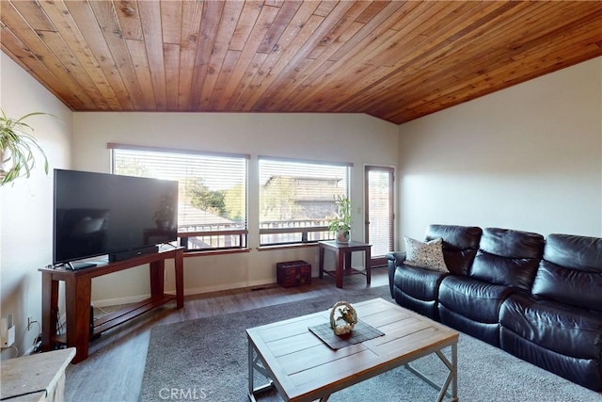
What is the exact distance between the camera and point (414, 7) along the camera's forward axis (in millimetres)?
2000

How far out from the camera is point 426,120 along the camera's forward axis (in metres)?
4.85

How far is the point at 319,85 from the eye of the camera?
11.0 feet

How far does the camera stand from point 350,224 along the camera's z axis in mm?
4797

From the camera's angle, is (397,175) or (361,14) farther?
(397,175)

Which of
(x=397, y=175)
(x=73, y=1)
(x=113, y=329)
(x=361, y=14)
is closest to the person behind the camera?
(x=73, y=1)

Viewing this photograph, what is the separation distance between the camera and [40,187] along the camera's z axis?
8.09 ft

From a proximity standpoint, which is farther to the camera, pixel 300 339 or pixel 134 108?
pixel 134 108

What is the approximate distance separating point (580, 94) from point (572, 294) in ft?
7.52

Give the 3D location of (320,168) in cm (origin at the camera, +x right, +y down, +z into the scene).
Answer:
(34, -56, 474)

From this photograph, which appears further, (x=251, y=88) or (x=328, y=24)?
(x=251, y=88)

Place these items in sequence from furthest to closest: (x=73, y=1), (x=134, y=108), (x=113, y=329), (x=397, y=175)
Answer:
(x=397, y=175)
(x=134, y=108)
(x=113, y=329)
(x=73, y=1)

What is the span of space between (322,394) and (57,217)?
2.39 meters

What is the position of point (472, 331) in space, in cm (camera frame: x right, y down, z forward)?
(161, 122, 255)

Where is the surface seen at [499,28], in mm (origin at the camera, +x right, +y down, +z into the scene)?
(1746, -1518, 2398)

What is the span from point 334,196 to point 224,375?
3362 mm

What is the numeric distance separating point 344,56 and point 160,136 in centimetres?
251

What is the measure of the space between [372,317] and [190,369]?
1.46 m

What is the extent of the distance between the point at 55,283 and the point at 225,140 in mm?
2474

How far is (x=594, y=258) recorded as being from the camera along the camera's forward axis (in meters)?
2.30

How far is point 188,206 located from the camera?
12.3 feet

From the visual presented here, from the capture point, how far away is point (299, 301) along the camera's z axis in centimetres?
348

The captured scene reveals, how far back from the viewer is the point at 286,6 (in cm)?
184
